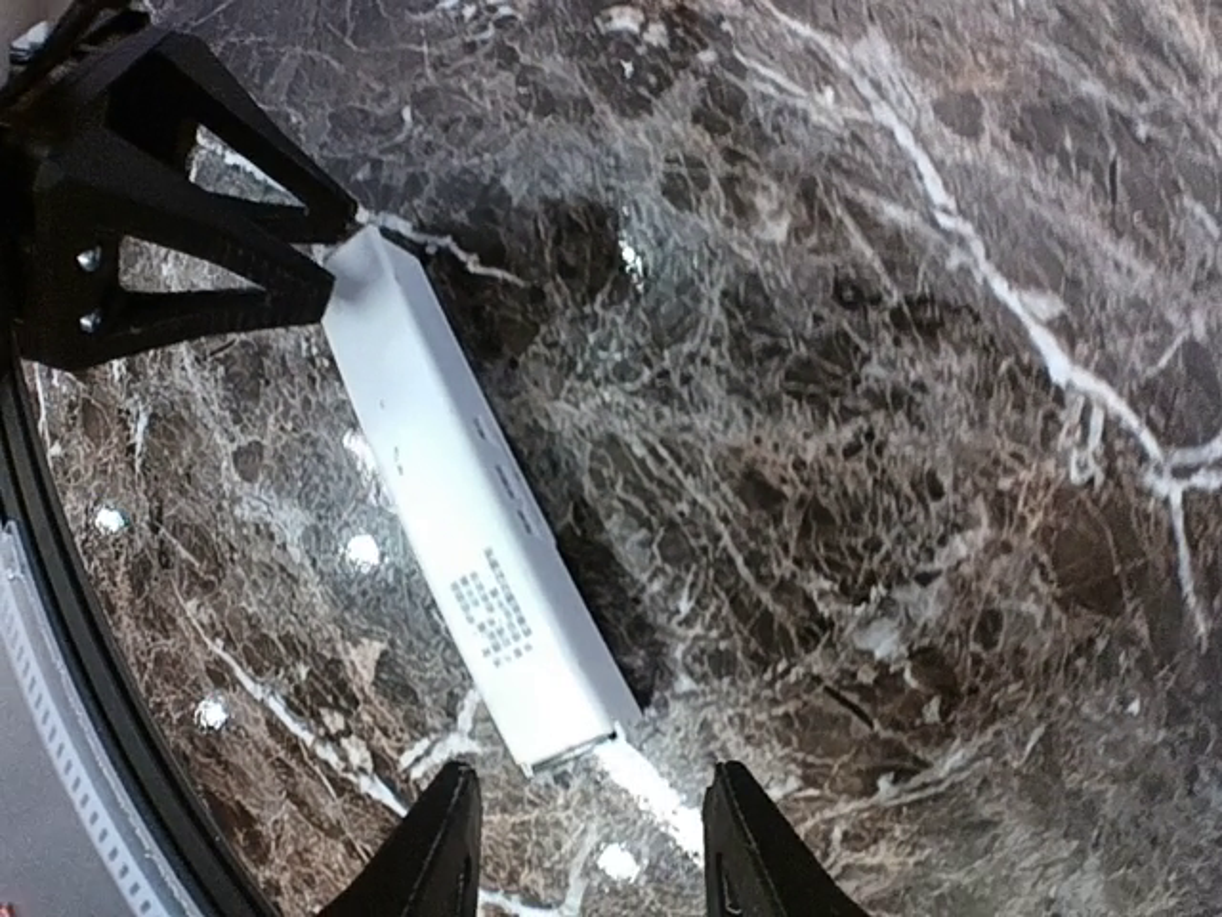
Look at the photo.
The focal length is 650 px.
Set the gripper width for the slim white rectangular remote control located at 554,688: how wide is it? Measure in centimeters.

approximately 3.3 centimeters

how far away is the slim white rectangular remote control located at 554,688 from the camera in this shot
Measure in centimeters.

approximately 14.5 centimeters

